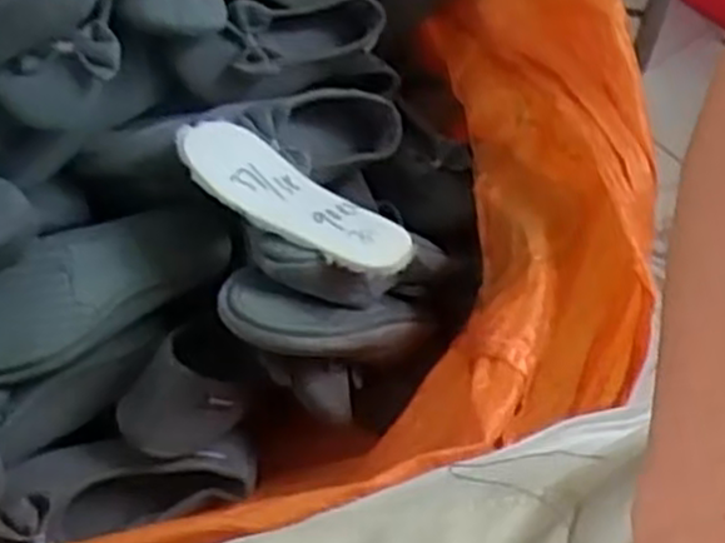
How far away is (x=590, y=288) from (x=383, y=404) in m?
0.21

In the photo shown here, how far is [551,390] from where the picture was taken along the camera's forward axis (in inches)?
31.83

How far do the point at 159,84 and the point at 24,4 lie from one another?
0.14 m

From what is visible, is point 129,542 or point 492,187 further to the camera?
point 492,187

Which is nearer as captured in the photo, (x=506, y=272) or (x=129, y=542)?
(x=129, y=542)

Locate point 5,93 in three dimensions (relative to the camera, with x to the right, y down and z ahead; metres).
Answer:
(-0.267, -0.134, 0.718)

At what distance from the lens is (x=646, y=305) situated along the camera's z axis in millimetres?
771

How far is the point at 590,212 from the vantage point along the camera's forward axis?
83.3 centimetres

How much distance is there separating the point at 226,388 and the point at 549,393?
0.910 ft

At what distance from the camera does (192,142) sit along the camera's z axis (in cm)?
75.9

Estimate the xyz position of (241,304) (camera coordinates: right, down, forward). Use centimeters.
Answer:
(-9.0, 2.5, 70.3)

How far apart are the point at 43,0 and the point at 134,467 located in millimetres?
361

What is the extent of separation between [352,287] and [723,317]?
454 mm

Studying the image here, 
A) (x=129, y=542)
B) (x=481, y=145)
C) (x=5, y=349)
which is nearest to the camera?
(x=129, y=542)

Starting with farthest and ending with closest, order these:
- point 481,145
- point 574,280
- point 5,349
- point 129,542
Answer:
point 481,145, point 574,280, point 5,349, point 129,542

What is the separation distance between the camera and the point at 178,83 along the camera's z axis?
0.82 meters

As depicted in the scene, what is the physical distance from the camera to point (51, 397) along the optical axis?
746mm

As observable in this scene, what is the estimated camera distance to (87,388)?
768 millimetres

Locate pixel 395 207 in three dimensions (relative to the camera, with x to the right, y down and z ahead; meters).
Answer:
(0.033, -0.065, 0.945)

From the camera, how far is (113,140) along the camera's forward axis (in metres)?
0.80

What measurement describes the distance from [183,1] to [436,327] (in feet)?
1.18

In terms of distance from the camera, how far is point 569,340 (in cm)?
81.0

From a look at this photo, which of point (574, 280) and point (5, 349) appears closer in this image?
point (5, 349)
